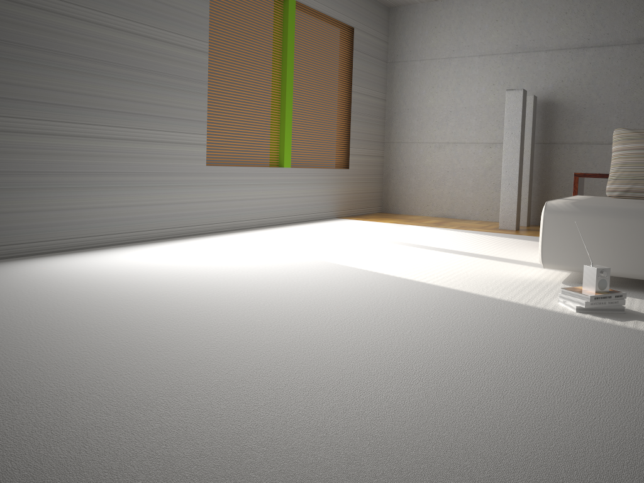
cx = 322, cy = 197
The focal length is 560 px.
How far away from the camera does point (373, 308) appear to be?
9.16 feet

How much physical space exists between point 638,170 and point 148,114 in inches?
160

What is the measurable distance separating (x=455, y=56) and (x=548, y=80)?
52.9 inches

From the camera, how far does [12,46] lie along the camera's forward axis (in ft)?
12.3

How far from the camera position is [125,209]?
459 cm

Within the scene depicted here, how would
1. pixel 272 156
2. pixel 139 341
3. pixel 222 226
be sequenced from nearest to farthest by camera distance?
1. pixel 139 341
2. pixel 222 226
3. pixel 272 156

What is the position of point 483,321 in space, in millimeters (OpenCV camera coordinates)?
(763, 587, 2618)

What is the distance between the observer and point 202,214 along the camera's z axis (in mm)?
5353

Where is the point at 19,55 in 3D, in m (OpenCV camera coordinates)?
(-2.05, -0.97, 3.78)

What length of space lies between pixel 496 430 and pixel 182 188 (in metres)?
4.06

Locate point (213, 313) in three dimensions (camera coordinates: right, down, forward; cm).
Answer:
(-51, 55, 260)

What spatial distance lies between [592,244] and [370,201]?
4.96m

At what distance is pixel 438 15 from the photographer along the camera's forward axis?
318 inches

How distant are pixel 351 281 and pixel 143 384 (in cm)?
183

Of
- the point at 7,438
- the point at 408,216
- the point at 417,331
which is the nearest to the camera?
the point at 7,438

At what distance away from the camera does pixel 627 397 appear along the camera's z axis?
70.3 inches

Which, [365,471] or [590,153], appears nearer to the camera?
[365,471]

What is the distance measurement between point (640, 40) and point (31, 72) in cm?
663

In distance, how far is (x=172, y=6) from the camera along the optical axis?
192 inches

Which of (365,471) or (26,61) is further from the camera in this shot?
(26,61)

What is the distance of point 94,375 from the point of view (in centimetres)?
182

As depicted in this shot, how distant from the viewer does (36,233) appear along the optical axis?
3950mm

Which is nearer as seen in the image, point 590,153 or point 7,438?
point 7,438
